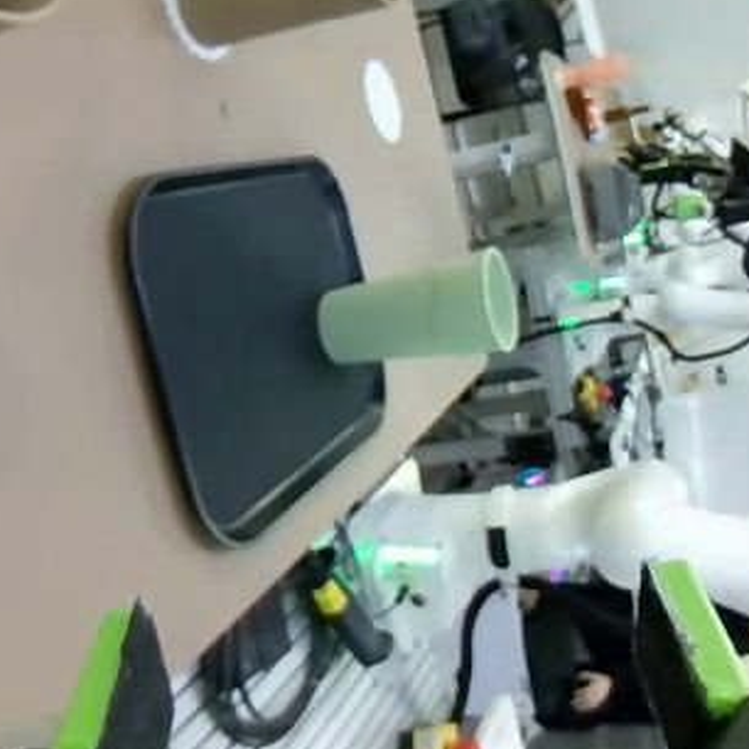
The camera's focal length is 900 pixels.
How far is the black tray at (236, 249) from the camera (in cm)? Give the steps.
Real span ≈ 26.0 cm
Opposite edges: (220, 170), (298, 497)
Apparent span = √((298 - 220)² + (497 - 170)²) = 336 px
Depth = focal length × real span / apparent span = 900 × 26.0 / 336 = 69.6 cm
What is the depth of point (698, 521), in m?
0.958
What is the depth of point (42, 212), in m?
0.493
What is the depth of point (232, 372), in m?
0.642
